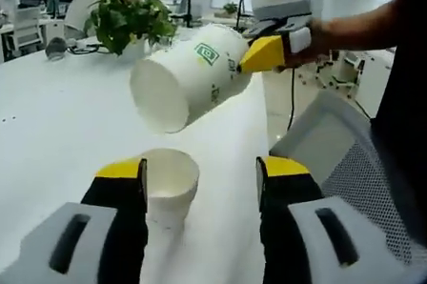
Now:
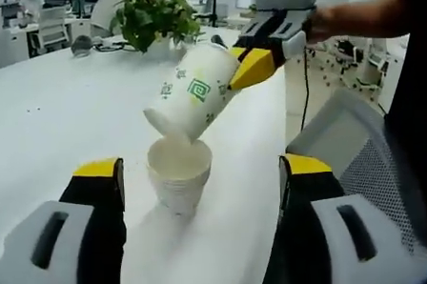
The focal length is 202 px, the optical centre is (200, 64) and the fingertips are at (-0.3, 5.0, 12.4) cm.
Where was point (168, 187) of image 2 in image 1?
[156, 203]
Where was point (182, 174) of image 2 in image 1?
[169, 191]
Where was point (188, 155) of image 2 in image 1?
[173, 171]
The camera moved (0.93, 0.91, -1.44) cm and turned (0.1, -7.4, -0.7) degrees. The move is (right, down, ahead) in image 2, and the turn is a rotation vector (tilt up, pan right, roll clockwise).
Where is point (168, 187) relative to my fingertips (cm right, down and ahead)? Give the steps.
Match in image 1: (156, 203)
Lens distortion: too large to triangulate
Estimated depth ≈ 18.2 cm
Right of the camera ≈ -3.3 cm
Down from the camera ≈ 12.9 cm
From the fingertips = (right, down, depth) − fingertips = (-3.3, 12.9, 18.2) − (-0.3, 5.0, 12.4) = (-3.0, 7.9, 5.8) cm
Is that point where the fingertips would close? no
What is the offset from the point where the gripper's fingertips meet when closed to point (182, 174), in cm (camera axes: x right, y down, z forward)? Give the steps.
Match in image 1: (169, 191)
Lens distortion: too large to triangulate
Estimated depth ≈ 18.5 cm
Right of the camera ≈ -1.8 cm
Down from the camera ≈ 11.4 cm
From the fingertips = (right, down, depth) − fingertips = (-1.8, 11.4, 18.5) − (-0.3, 5.0, 12.4) = (-1.5, 6.4, 6.1) cm
Is that point where the fingertips would close? no
